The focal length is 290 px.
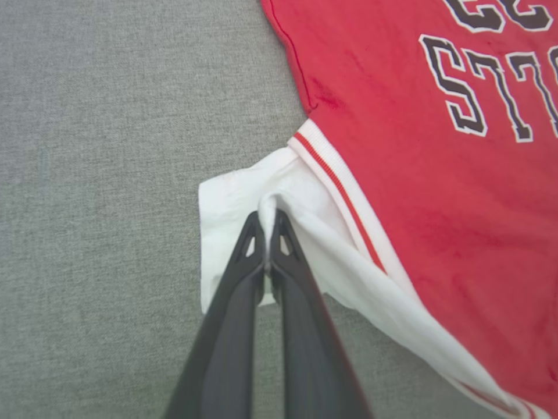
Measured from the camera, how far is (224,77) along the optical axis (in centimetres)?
14.6

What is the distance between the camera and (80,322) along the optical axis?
0.367ft

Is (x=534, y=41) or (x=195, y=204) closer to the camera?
(x=195, y=204)

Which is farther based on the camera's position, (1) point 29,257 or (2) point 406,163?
(2) point 406,163

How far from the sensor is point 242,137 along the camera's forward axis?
0.140 m

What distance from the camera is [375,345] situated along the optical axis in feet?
0.442

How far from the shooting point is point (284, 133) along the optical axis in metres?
0.145

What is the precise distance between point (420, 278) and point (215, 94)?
13.6 cm

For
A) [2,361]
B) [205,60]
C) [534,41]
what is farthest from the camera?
[534,41]

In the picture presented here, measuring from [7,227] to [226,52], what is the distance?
0.136 metres

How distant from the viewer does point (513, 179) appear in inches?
6.35

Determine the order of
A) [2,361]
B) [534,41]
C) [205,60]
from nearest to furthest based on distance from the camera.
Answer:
[2,361]
[205,60]
[534,41]

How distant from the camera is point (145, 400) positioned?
11.3 centimetres

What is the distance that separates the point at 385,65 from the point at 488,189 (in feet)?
0.288

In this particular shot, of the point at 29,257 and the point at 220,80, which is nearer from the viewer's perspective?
the point at 29,257

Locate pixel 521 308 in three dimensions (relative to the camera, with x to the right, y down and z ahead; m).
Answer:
(0.118, 0.048, 0.144)

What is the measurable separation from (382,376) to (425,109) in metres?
0.138

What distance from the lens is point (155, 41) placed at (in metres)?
0.144

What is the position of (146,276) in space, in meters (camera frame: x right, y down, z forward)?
(-0.058, 0.029, 0.120)

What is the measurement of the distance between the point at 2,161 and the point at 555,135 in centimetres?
29.7

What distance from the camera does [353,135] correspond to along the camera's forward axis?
150 mm

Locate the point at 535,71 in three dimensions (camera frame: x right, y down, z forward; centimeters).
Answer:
(16.2, -8.7, 18.1)

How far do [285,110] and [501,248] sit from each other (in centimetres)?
13.2
